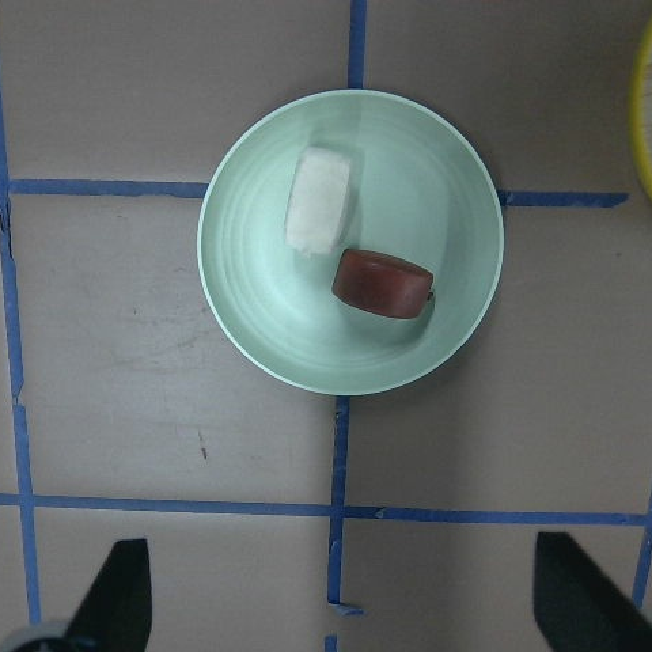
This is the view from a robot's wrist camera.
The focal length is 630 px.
Camera's-eye view: which sideways move, right or left, would risk hitting the brown bun seen at [382, 283]?
Answer:
Right
Are both of these false from the camera's view: 'the brown bun seen at [382, 283] is left of the gripper' and 'the gripper is right of the brown bun seen at [382, 283]'?
Answer:
Yes
